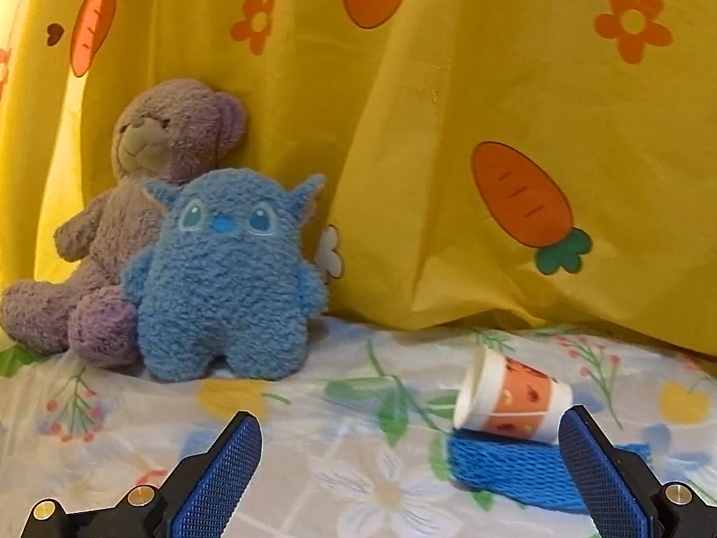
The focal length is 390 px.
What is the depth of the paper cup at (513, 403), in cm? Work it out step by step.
True size ≈ 5.8 cm
Edge pixels: (501, 435), (528, 365)
Apparent size = sqrt((528 - 501)^2 + (435 - 365)^2) = 75 px
Distance from the camera = focal length * true size / apparent size = 390 * 5.8 / 75 = 30.2 cm
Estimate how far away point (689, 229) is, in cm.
30.5
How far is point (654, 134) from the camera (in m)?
0.29
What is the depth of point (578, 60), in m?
0.31
